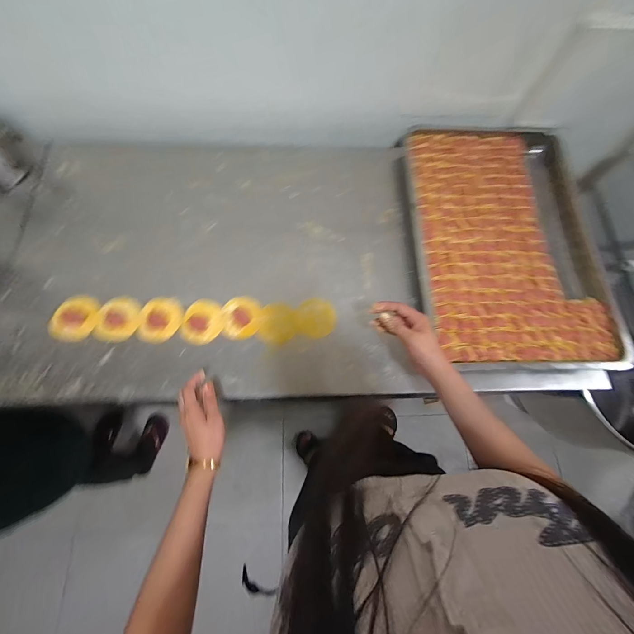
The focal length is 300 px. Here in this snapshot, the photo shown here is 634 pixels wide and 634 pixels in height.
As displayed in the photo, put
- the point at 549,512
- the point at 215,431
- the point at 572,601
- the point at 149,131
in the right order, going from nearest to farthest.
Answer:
the point at 572,601 < the point at 549,512 < the point at 215,431 < the point at 149,131

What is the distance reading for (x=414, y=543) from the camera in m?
0.200

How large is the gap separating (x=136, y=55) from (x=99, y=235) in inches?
18.21

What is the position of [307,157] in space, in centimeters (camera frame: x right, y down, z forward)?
(-2.3, -40.0, 74.8)

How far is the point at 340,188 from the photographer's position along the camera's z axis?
0.758 metres

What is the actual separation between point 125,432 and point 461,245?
1.384 meters

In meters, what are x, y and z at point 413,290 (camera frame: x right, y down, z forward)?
(0.199, -0.055, 0.619)

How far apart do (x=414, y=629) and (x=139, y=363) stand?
559mm

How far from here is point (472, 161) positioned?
0.698m

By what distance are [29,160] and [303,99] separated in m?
0.640

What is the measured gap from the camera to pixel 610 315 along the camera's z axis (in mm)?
581

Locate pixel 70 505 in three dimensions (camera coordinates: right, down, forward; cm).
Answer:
(-82.3, 63.1, 99.7)

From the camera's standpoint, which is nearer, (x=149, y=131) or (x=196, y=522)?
(x=196, y=522)

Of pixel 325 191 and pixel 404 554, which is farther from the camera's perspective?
pixel 325 191

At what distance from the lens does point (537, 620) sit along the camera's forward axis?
157 mm

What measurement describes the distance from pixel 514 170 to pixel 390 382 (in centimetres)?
58.1

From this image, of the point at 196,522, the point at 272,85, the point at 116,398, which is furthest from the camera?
the point at 272,85

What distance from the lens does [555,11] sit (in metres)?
0.563

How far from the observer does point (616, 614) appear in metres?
0.154

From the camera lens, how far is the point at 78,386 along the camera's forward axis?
534mm

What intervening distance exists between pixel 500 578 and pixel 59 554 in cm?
139.3

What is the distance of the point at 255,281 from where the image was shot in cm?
62.7

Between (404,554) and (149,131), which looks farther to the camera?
(149,131)
